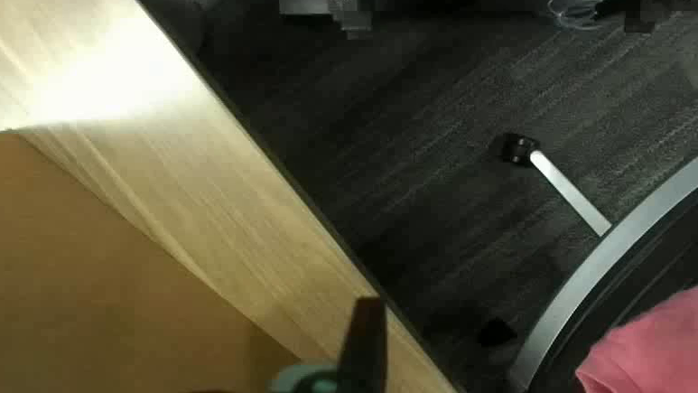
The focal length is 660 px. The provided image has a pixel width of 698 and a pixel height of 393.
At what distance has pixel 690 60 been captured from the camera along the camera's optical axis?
3.974 ft

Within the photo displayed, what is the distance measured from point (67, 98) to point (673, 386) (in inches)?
19.78

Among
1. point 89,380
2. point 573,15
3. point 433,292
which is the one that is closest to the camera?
point 89,380

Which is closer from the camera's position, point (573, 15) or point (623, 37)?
point (573, 15)

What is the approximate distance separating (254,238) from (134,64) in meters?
0.167

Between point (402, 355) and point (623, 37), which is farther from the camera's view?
point (623, 37)

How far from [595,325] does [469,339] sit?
23.12 inches

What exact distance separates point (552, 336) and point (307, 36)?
29.79 inches

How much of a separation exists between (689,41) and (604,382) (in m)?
1.121

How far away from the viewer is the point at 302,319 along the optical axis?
0.587 meters

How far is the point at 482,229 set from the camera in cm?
131.1

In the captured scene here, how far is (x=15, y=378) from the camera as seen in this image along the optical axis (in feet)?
1.190

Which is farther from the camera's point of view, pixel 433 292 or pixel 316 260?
pixel 433 292

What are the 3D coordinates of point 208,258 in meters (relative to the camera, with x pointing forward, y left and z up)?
(0.587, 0.118, -0.054)

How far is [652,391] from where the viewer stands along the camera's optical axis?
27.4 centimetres

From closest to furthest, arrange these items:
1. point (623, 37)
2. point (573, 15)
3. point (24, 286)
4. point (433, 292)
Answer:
point (24, 286) < point (573, 15) < point (623, 37) < point (433, 292)

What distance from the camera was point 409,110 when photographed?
50.73 inches

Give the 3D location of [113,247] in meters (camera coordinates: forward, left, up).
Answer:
(0.536, 0.178, -0.040)

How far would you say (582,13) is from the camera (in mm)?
845

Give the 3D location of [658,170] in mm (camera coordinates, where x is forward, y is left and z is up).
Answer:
(1251, -613, 54)

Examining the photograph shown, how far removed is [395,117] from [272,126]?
238mm

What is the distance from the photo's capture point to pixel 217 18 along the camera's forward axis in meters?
1.300

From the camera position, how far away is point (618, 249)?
0.775 meters
